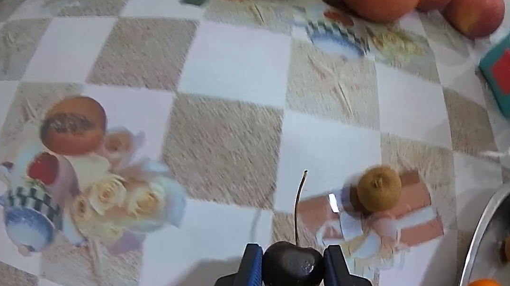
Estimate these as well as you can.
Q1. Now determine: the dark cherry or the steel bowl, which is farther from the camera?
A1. It would be the steel bowl.

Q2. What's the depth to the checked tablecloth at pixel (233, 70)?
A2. Depth: 170 millimeters.

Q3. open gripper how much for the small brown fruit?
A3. About 26 millimeters, judging by the image.

